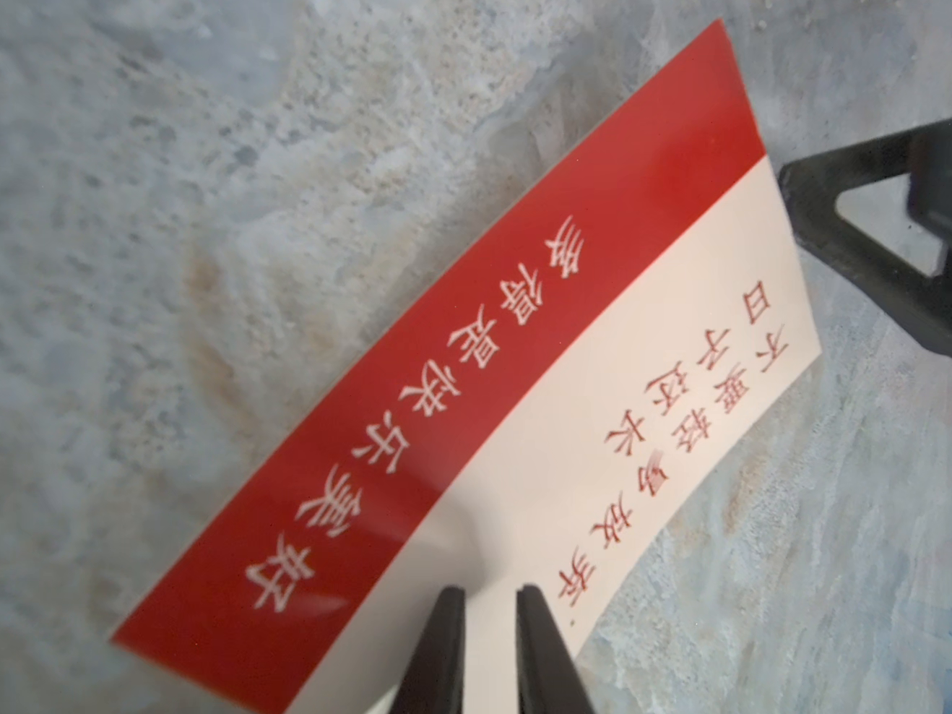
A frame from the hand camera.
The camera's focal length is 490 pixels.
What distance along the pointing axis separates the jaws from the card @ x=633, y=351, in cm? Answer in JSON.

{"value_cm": 3.8}

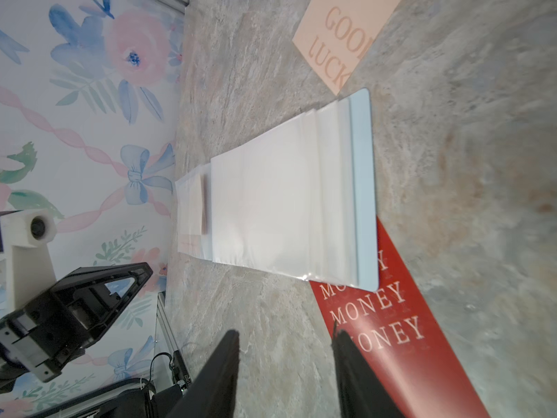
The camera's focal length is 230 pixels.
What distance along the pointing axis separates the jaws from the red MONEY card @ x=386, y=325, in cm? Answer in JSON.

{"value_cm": 5.5}

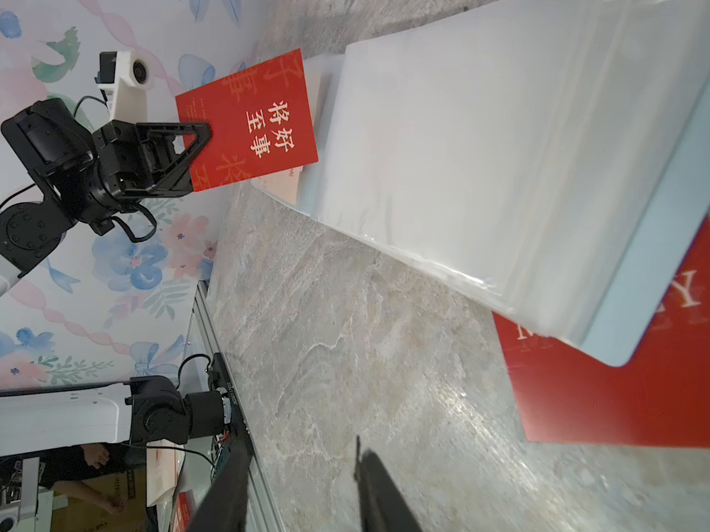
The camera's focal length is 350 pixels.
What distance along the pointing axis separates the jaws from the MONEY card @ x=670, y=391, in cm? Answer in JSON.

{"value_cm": 4.5}

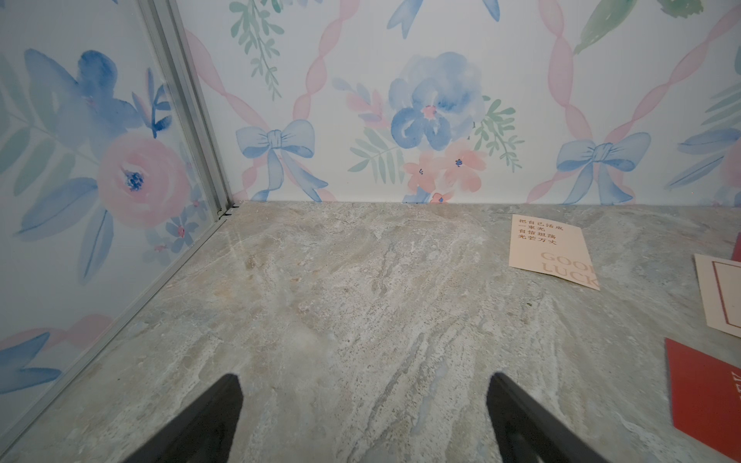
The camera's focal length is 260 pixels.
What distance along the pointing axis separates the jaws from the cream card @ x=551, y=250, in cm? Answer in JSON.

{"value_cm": 23.8}

